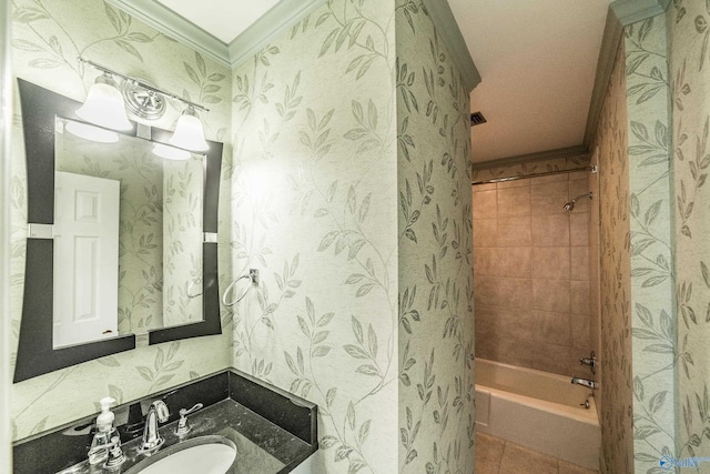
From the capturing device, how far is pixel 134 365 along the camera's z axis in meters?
1.01

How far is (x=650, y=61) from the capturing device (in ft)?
3.34

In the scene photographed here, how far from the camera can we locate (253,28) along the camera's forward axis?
1148mm

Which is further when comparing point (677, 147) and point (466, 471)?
point (466, 471)

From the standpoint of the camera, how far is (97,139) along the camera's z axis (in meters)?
0.95

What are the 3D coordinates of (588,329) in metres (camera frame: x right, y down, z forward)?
(2.10, 0.83, 2.48)

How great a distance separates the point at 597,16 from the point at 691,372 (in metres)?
1.33

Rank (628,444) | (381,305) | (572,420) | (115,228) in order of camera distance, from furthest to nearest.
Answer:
(572,420), (628,444), (115,228), (381,305)

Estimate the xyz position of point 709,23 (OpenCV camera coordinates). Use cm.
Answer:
(93, -56, 73)

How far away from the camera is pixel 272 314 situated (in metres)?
1.12

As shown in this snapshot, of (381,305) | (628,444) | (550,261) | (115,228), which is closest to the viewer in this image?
(381,305)

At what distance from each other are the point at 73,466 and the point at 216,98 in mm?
1436

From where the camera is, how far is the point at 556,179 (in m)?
2.62

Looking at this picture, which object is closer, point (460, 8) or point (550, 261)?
point (460, 8)

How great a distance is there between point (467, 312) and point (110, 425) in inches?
56.5

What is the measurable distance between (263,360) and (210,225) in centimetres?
63

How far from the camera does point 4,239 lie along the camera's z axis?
734 millimetres

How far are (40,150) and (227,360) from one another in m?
1.02

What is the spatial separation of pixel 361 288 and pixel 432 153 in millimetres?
568

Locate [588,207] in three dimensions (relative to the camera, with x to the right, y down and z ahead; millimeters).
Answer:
(2086, -268, 2463)

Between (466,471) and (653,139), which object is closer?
(653,139)

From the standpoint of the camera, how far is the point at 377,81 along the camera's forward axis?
0.84 metres

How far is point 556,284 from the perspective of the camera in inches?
103
